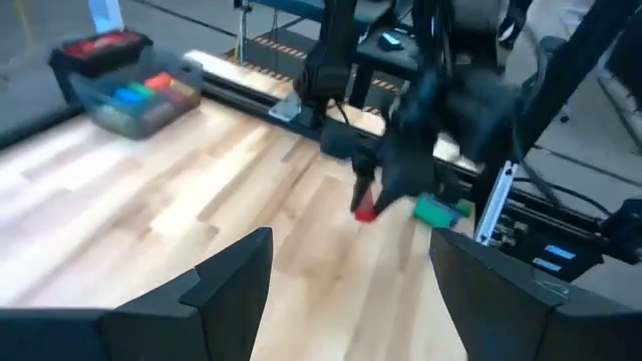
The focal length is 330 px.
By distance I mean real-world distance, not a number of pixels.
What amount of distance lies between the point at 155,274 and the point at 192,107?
0.381 meters

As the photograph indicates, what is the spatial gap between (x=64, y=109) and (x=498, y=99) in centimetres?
68.2

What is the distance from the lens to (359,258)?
0.477 meters

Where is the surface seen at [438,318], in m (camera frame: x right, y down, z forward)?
(0.153, 0.179, 0.429)

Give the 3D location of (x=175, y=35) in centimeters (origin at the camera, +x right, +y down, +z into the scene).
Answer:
(-132.3, -131.9, 286.7)

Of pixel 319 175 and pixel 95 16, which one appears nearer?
pixel 319 175

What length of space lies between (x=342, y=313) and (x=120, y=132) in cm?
48.6

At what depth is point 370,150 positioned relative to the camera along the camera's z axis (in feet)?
1.293

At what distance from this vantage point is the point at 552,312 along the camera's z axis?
0.188 ft

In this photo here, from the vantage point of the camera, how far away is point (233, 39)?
3019 mm

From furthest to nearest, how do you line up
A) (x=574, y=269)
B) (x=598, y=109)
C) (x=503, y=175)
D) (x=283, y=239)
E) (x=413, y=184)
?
(x=598, y=109), (x=574, y=269), (x=503, y=175), (x=283, y=239), (x=413, y=184)

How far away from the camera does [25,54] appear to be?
2.233m

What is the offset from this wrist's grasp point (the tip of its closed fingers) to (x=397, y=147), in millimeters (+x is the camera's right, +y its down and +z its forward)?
(73, -60, 258)

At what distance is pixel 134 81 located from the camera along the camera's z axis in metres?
0.649

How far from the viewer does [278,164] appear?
0.594 metres

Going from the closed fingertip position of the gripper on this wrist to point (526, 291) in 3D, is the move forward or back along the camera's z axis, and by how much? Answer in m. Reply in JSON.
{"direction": "back", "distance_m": 0.046}

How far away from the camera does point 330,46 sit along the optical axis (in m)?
0.548

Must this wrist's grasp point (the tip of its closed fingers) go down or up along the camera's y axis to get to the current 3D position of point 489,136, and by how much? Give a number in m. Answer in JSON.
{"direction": "up", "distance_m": 0.063}

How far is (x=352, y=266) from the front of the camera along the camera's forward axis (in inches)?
18.30

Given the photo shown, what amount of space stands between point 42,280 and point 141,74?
1.488 ft

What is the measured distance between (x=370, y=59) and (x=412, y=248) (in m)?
0.624

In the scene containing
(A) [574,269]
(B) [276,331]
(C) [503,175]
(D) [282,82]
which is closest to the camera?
(B) [276,331]

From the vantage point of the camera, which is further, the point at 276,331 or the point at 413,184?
the point at 276,331

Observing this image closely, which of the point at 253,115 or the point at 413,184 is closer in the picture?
the point at 413,184

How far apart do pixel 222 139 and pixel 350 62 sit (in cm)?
27.7

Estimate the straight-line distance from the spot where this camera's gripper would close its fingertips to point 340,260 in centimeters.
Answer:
37.0

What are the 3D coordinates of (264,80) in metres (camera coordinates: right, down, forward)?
(-0.146, -0.252, 0.794)
